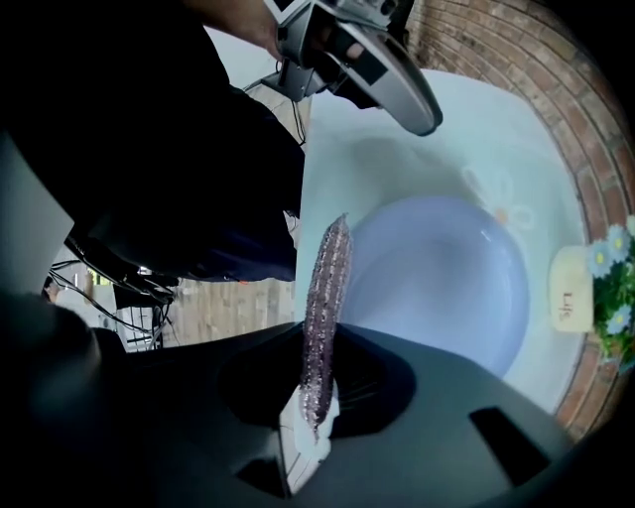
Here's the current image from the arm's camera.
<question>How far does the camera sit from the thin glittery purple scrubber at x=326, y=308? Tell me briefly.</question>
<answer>Close to 85 mm.</answer>
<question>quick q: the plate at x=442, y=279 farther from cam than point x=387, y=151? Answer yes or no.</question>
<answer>no</answer>
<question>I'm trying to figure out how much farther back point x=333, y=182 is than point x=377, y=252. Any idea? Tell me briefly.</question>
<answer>About 39 mm.</answer>
